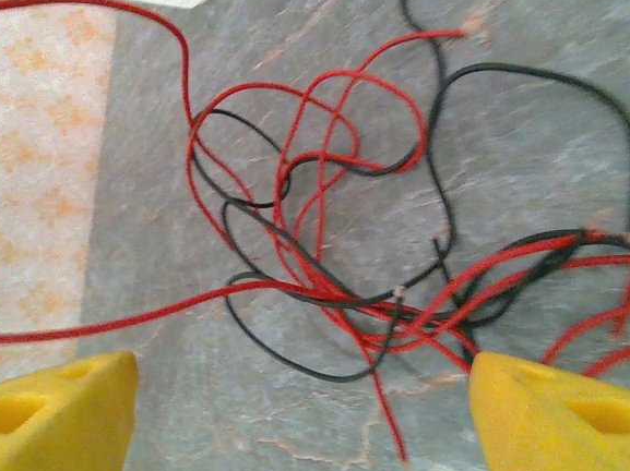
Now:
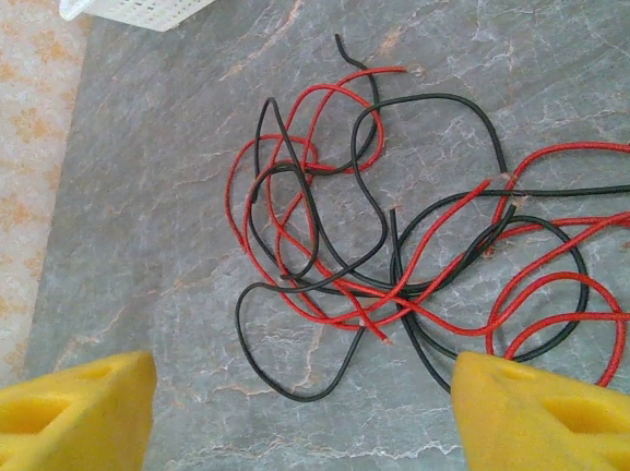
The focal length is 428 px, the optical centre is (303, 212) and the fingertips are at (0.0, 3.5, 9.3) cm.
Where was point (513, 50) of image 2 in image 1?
out of view
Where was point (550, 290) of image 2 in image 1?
out of view
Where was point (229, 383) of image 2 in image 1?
[273, 437]
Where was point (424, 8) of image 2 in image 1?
out of view
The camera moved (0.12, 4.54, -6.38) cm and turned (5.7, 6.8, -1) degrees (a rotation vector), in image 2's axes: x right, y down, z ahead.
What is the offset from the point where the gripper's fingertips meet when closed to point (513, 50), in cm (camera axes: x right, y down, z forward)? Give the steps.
Match in image 1: out of view, so can't triangulate
Depth by eye ≈ 23.9 cm
Right of the camera ≈ 11.9 cm
Down from the camera ≈ -9.1 cm
From the fingertips = (right, down, depth) - fingertips = (11.9, -9.1, 23.9) - (0.0, 3.5, 9.3) = (11.9, -12.6, 14.6) cm
Between the fingers? no
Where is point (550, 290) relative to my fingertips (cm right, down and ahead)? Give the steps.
Match in image 1: out of view, so can't triangulate
Depth by eye ≈ 20.3 cm
Right of the camera = (x - centre x) × depth / focal length = (550 - 303) × 20.3 / 428 = 11.7 cm
Down from the camera = (y - centre y) × depth / focal length = (290 - 212) × 20.3 / 428 = 3.7 cm
From the fingertips = (right, down, depth) - fingertips = (11.7, 3.7, 20.3) - (0.0, 3.5, 9.3) = (11.7, 0.2, 11.0) cm
Between the fingers? no
